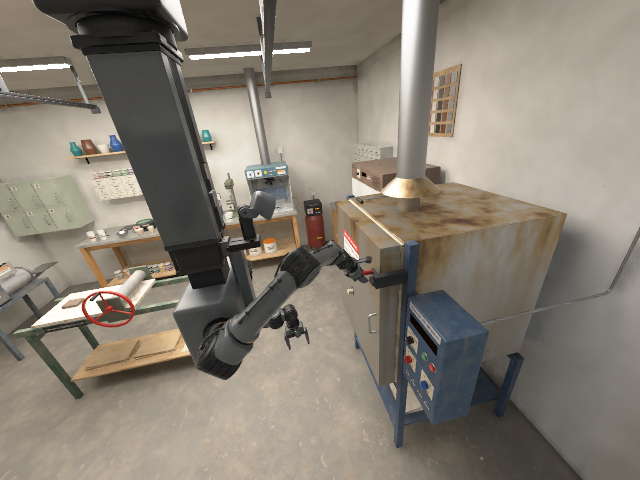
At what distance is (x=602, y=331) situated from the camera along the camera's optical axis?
48.59 inches

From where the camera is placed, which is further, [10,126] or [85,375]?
[10,126]

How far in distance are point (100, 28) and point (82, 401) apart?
3.072m

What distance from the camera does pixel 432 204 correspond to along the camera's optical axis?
147.2 centimetres

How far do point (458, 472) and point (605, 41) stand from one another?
2385mm

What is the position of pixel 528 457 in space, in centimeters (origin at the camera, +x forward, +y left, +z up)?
(156.8, -133.5, -139.2)

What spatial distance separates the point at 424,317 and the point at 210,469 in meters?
1.842

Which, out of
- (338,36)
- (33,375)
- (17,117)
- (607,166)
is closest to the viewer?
(607,166)

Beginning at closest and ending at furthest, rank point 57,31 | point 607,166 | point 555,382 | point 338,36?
point 607,166 < point 555,382 < point 57,31 < point 338,36

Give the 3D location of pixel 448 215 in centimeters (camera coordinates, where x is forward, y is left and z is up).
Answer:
(129.4, -67.9, 12.9)

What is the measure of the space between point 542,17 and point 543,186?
0.859 metres

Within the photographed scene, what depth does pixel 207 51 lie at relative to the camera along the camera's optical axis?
7.537 ft

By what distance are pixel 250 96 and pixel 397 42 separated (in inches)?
74.83

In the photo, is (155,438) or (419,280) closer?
(419,280)

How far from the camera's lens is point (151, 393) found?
222.2 cm

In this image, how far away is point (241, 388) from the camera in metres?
2.181

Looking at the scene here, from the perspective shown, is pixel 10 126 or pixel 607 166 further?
pixel 10 126

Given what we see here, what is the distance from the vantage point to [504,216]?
47.72 inches

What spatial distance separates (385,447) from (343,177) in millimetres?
3645

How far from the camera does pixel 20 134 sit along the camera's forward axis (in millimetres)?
3234

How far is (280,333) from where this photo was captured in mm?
2722

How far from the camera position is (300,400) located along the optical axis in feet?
6.675

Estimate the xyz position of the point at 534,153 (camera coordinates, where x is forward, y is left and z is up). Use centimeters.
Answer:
(140.8, -123.4, 49.7)
